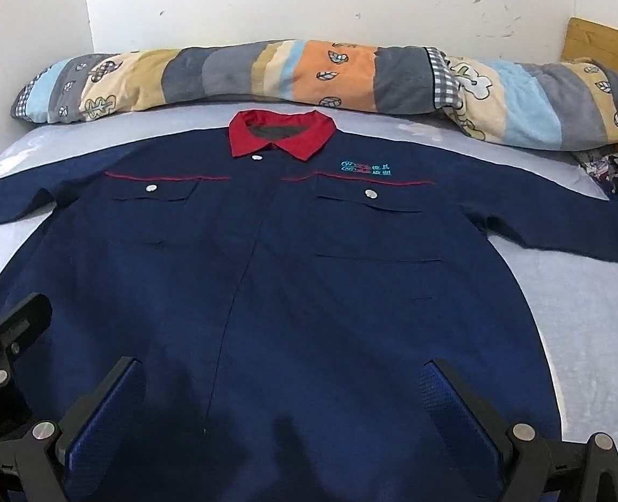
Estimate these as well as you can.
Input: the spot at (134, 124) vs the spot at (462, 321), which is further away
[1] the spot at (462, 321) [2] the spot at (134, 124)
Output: [2]
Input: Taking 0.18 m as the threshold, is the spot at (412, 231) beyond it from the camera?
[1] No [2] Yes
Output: [2]
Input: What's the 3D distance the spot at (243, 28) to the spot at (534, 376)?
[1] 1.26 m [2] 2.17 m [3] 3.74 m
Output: [1]
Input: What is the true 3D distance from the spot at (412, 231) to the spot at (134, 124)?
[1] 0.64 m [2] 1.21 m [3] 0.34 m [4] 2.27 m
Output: [1]
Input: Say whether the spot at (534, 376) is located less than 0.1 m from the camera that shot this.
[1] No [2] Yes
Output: [1]
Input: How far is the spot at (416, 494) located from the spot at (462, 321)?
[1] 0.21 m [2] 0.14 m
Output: [2]
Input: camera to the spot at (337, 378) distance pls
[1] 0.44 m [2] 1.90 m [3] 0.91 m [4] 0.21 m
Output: [4]
